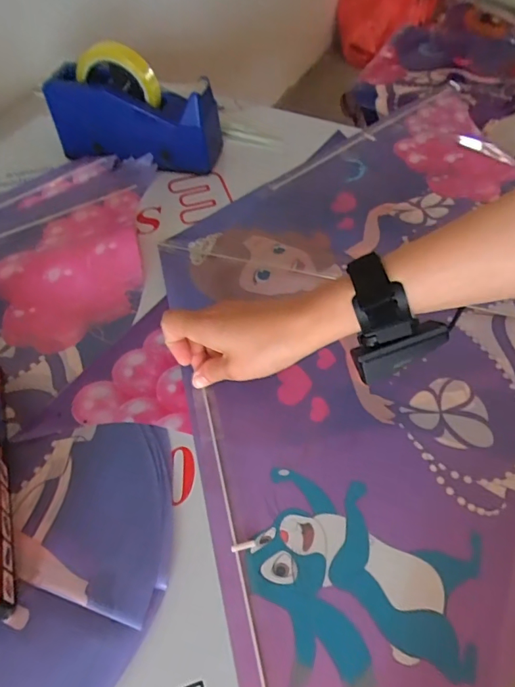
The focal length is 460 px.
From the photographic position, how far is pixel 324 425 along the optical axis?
383mm

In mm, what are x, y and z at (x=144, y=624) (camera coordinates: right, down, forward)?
(-74, 184, 299)

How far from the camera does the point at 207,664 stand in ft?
0.947

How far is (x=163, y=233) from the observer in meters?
0.532

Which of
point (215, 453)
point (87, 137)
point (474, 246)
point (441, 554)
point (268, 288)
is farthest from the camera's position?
point (87, 137)

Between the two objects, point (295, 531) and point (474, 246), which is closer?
point (474, 246)

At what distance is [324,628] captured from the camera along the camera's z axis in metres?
0.299

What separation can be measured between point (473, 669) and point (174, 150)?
1.958ft

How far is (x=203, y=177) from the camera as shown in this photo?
599 mm

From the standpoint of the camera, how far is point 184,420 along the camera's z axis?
0.389 meters

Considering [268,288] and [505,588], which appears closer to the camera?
[505,588]

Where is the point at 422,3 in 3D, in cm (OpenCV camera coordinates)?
(80.8, -166.9, 224.3)

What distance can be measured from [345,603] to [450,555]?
0.268 feet

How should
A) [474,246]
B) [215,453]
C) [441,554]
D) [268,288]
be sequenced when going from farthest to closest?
[268,288] > [215,453] > [441,554] > [474,246]

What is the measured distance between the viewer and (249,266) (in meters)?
0.490

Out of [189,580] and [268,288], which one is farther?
[268,288]

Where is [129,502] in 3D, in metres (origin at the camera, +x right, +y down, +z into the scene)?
(-0.098, 0.121, 0.349)

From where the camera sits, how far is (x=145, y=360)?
42.6 cm

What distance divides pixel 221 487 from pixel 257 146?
48.3 centimetres

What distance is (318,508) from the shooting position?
343 mm

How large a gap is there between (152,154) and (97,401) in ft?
1.138

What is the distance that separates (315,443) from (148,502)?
13.9cm

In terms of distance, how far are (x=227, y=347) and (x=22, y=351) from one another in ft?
0.736
